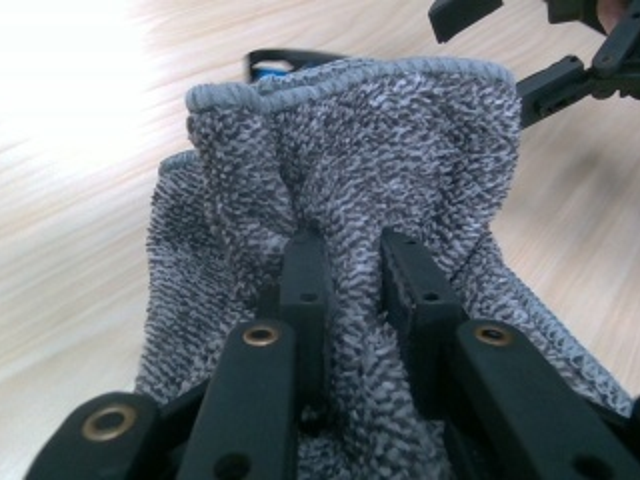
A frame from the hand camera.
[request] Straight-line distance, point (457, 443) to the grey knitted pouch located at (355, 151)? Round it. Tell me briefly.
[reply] Close to 6 centimetres.
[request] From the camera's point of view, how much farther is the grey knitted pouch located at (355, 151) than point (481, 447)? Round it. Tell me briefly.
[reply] It's 3 centimetres farther away.
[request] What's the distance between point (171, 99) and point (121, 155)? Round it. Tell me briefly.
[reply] Roughly 5 centimetres.
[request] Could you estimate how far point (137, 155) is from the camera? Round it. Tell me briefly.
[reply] 22 centimetres or so.
